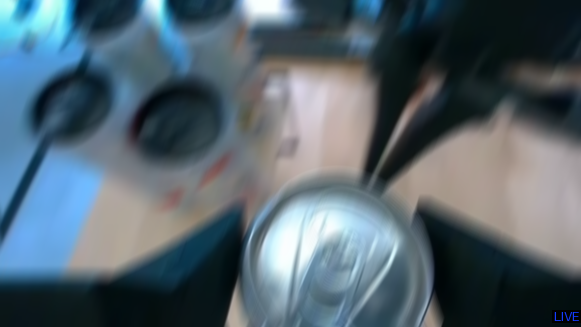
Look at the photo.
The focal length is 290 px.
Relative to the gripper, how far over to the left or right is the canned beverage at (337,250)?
right by 0.3cm
